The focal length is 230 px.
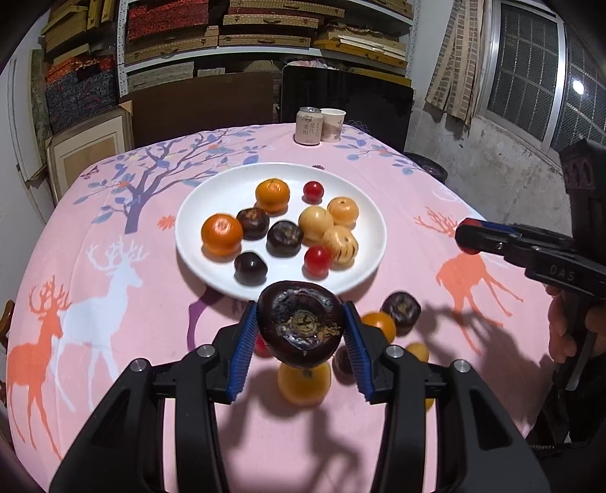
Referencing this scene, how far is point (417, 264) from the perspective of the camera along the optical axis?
0.280 metres

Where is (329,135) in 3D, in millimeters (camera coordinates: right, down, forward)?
(78, -297, 554)

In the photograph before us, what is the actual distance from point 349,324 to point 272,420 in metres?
0.118

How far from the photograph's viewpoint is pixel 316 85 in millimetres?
1097

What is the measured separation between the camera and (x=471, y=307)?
0.234 m

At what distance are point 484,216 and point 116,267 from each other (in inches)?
68.94

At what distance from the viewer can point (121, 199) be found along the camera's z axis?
326 mm

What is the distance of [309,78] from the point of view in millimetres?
1060

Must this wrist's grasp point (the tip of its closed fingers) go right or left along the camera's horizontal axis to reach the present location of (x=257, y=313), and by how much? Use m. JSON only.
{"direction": "left", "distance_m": 0.020}

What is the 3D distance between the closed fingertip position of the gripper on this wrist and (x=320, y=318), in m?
0.025

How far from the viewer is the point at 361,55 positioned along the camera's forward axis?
1062mm

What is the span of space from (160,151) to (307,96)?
99.9 cm

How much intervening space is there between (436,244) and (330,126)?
40.0 centimetres

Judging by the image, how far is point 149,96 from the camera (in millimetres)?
862

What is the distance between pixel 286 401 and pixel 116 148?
1408mm

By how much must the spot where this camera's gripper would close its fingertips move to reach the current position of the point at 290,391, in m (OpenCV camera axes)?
(-0.006, 0.069, 0.018)

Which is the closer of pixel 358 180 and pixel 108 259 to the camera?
pixel 108 259

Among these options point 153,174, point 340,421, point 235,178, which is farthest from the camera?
point 153,174

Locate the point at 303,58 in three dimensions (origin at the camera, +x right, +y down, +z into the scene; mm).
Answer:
(25, -1186, 1082)

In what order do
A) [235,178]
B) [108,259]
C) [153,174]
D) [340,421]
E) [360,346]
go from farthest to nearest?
[153,174]
[235,178]
[108,259]
[340,421]
[360,346]

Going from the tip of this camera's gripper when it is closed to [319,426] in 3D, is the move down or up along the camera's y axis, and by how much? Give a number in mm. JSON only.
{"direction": "down", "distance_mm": 105}

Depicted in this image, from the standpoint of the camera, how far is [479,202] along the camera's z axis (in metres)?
1.185

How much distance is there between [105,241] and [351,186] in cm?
38.0

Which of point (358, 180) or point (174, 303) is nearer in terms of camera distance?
point (174, 303)

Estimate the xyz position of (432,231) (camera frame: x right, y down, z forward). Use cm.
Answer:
(21.4, -2.9, 33.2)

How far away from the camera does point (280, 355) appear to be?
102mm
